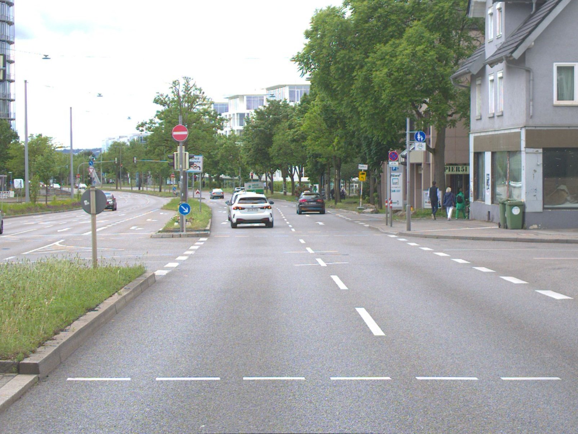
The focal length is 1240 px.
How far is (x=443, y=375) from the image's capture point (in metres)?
10.4

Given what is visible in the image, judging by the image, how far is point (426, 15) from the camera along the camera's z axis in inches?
2372

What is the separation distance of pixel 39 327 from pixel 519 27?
1502 inches

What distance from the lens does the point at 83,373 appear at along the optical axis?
10417 mm

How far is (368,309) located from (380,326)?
6.00 ft

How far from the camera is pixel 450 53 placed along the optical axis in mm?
58669

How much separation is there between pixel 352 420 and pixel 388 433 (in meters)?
0.49

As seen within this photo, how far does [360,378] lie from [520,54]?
34.1 m

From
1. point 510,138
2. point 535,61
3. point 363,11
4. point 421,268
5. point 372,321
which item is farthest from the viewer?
point 363,11

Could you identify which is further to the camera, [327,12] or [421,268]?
[327,12]

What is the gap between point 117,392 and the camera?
31.8 feet

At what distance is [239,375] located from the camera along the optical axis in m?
10.2

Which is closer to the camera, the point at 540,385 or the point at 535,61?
the point at 540,385

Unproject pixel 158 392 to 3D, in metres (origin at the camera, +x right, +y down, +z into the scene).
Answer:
(-1.00, 1.33, 9.48)

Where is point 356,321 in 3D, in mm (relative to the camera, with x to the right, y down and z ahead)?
(801, 1229, 14694)

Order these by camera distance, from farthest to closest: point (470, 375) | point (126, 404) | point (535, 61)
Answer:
point (535, 61), point (470, 375), point (126, 404)

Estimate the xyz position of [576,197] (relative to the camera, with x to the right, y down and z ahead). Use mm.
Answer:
(10279, -695, 44254)

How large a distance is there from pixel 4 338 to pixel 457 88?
171 feet

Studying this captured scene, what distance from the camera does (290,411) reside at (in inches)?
341

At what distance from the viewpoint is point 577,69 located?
43874 mm

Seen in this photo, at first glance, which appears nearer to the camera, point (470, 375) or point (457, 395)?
point (457, 395)

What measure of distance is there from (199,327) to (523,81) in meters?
34.0

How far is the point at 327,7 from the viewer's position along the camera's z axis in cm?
6430
